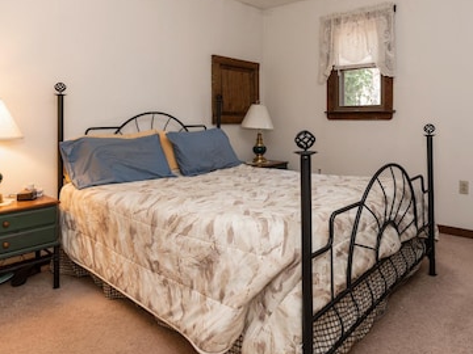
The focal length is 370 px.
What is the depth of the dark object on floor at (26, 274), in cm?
249.2
